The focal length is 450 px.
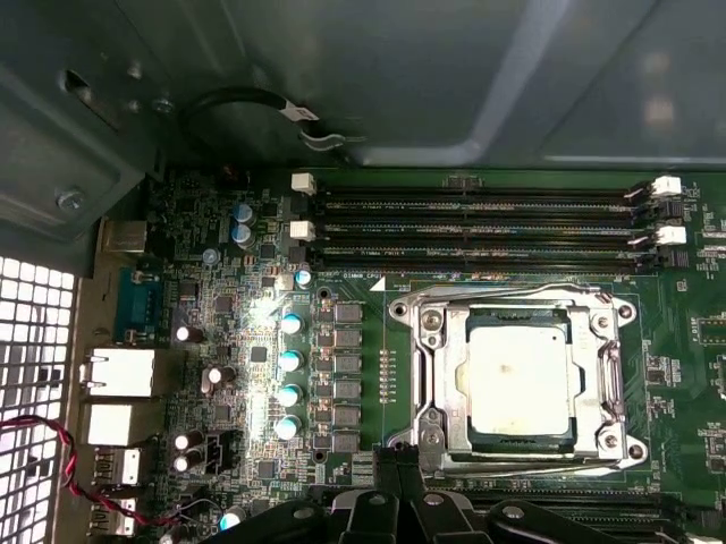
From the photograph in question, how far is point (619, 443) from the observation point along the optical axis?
0.570 ft

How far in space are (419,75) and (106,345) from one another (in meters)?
0.151

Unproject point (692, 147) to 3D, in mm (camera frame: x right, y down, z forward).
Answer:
(135, -53, 181)

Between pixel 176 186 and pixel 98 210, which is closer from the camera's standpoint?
pixel 98 210

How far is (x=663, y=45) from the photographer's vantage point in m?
0.121

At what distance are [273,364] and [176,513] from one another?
64 mm

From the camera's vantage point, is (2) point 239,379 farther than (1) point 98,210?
Yes

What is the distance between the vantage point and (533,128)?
16.7cm

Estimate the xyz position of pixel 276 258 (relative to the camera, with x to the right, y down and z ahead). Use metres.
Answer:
(-0.037, -0.009, 0.195)

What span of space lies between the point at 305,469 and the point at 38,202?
13.2 cm

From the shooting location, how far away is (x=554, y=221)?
0.627 feet

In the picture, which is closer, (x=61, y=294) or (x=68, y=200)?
(x=68, y=200)

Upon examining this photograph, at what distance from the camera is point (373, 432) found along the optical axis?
18.2cm

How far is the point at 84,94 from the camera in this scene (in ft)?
0.383

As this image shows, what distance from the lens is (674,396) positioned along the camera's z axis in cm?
18.2

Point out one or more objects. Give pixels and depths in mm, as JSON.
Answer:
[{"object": "cpu cover", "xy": [454, 380], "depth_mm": 179}]

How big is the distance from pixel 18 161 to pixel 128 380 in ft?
0.268

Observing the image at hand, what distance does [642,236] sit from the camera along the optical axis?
7.25 inches
